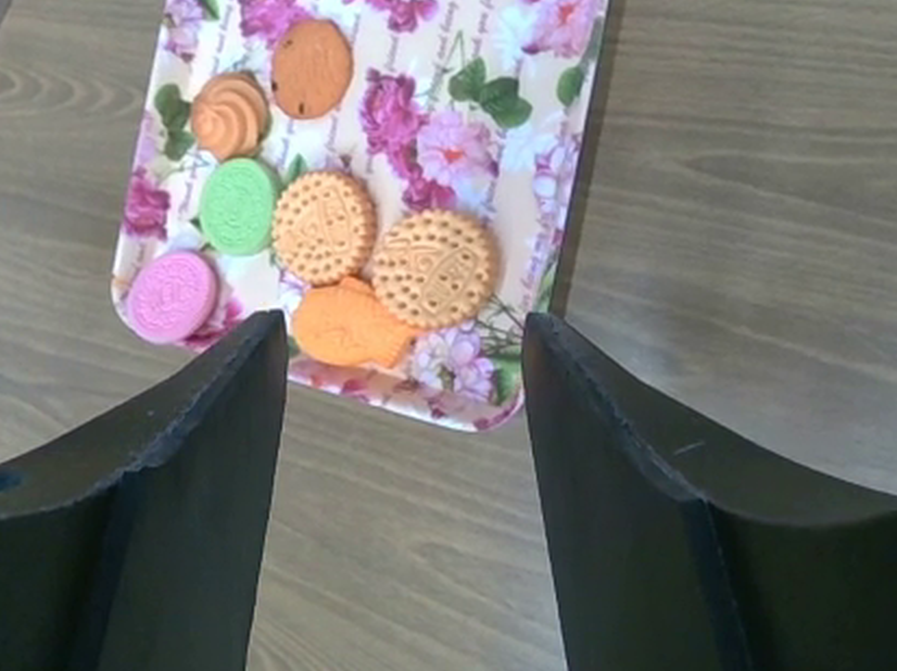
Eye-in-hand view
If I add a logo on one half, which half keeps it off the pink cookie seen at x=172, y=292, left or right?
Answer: Right
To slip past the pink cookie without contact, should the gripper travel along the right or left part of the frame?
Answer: Right
